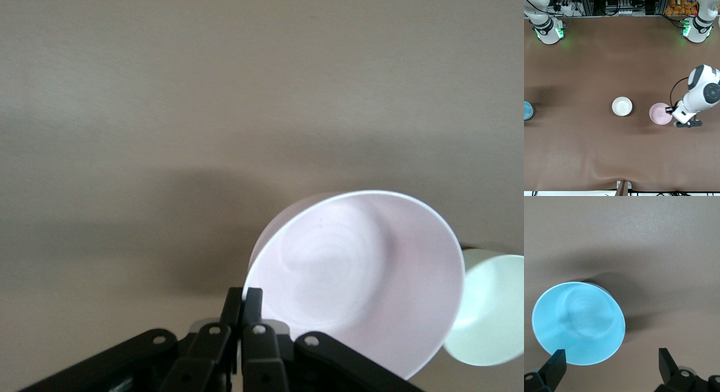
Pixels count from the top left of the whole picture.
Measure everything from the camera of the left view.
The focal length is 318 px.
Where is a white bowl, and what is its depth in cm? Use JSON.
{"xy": [488, 305], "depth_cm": 33.0}
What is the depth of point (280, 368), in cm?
9.0
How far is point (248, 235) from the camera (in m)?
0.285
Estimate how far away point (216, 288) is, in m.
0.291
